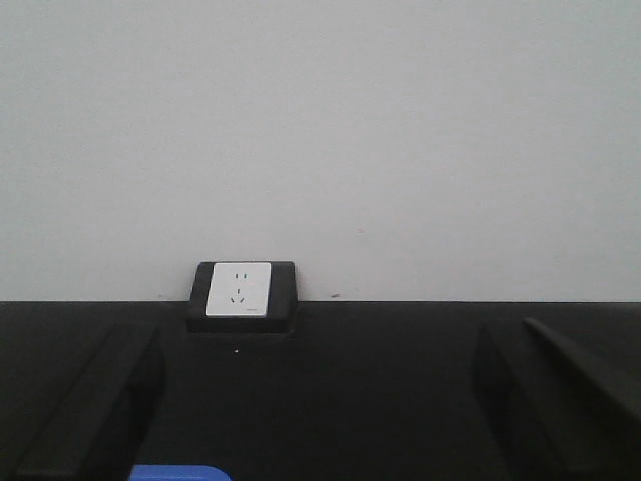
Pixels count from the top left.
* **pixel <308, 132> range from camera:** 0.684m.
* **sensor-to-pixel <636, 279> distance:** 0.717m.
* **nearer to lens (pixel <195, 250> / pixel <455, 55>):** Pixel <455, 55>.
* **pixel <286, 157> depth value:** 0.698m.
* **pixel <501, 159> range from camera:** 0.676m.
* **range to pixel <556, 169>:** 0.674m.
* **straight-line distance pixel <455, 55> to pixel <556, 169>:** 0.208m.
* **Euclidean pixel <195, 250>–pixel <308, 132>:** 0.253m.
